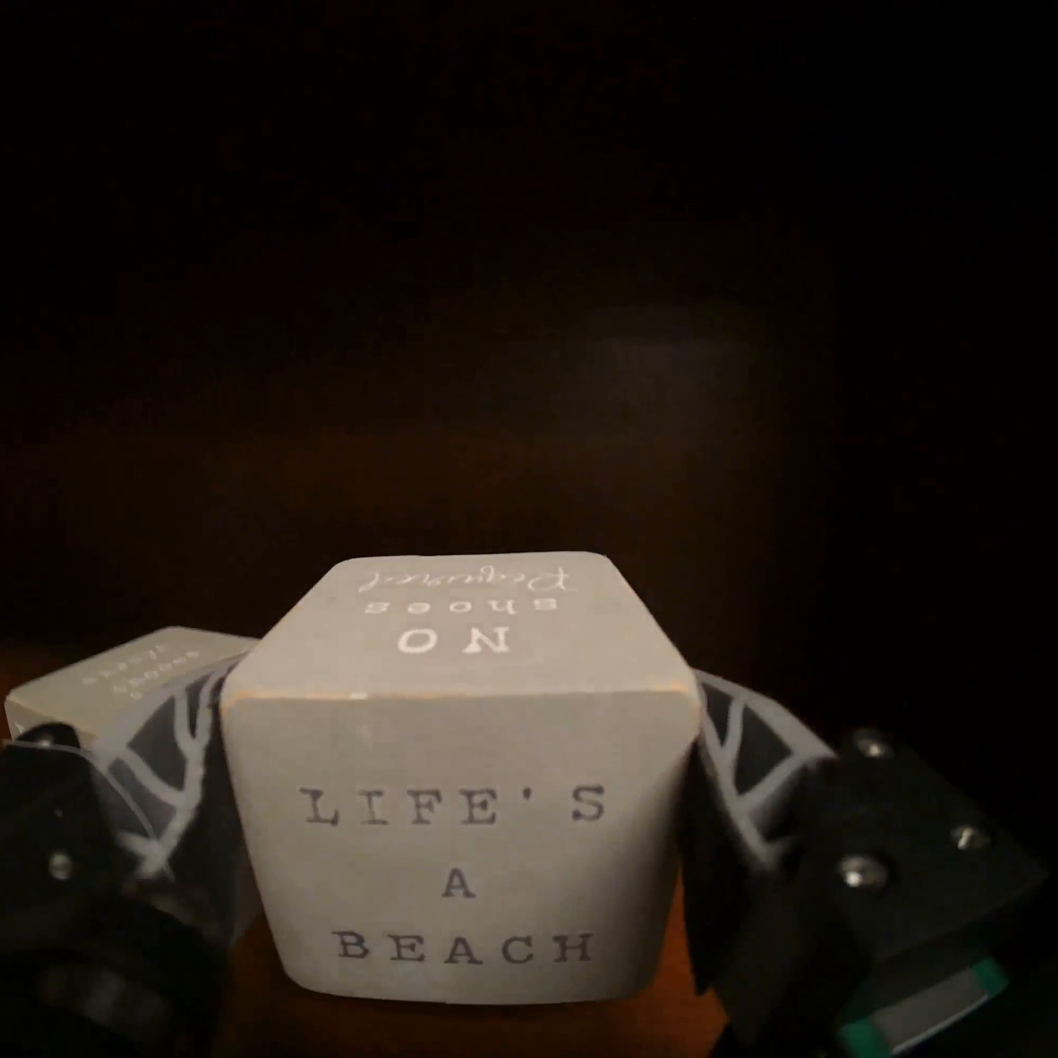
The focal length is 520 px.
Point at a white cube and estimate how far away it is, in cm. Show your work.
Location: (459, 736)
Endpoints: (234, 786), (684, 773)
Span in pixels = √((684 - 234)² + (786 - 773)²) = 450 px
Physical span ≈ 7.2 cm
Depth = focal length × physical span / span in pixels = 520 × 7.2 / 450 = 8.3 cm
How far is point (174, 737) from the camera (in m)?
0.076
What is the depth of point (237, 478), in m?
0.375
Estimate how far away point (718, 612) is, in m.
0.309
